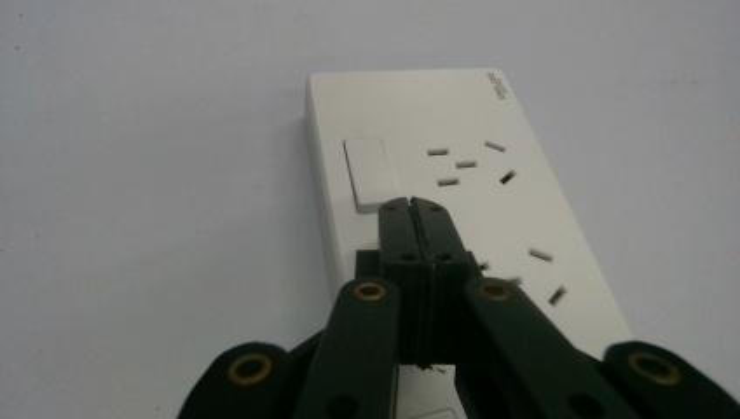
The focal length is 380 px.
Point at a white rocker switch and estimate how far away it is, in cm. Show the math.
Location: (372, 173)
Opposite edges: (351, 177), (391, 169)
Apparent size = √((391 - 351)² + (177 - 169)²) = 41 px
Actual size ≈ 1.4 cm
Depth = focal length × actual size / apparent size = 380 × 1.4 / 41 = 13.0 cm
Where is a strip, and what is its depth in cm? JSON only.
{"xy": [487, 217], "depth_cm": 12.7}
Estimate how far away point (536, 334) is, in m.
0.06
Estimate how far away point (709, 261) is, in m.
0.16
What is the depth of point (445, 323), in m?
0.08
